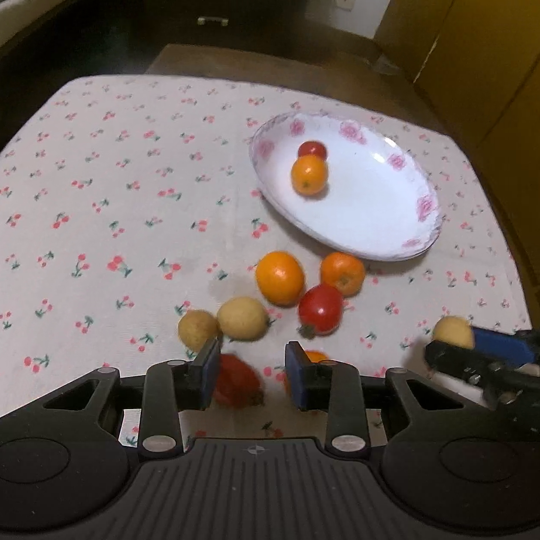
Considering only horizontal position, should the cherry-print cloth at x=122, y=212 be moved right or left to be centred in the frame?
right
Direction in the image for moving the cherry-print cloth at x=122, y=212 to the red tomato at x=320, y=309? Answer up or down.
down
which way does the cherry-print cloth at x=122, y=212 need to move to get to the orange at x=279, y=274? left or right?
right
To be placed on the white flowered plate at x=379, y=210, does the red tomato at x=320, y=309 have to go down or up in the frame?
up
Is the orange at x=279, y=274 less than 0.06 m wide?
Yes.
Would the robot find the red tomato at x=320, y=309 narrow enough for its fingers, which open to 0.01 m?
No.
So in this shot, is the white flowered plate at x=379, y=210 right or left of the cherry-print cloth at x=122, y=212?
right
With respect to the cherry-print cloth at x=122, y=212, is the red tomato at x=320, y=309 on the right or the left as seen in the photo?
right
